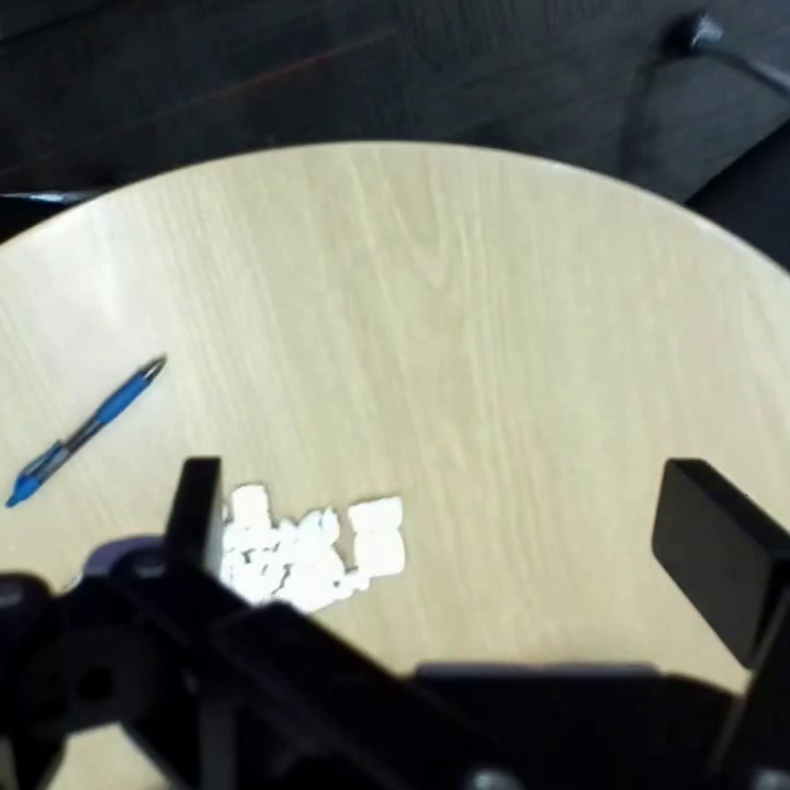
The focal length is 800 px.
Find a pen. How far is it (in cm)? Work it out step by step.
Pixel: (87, 431)
Edges: (7, 501), (163, 357)
Span in the image = sqrt((163 - 7)**2 + (501 - 357)**2) = 212 px
Physical span ~ 14.6 cm
Depth = focal length * physical span / span in the image = 800 * 14.6 / 212 = 55.1 cm
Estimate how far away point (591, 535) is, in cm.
58.9
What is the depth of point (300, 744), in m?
0.08
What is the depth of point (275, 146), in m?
1.31
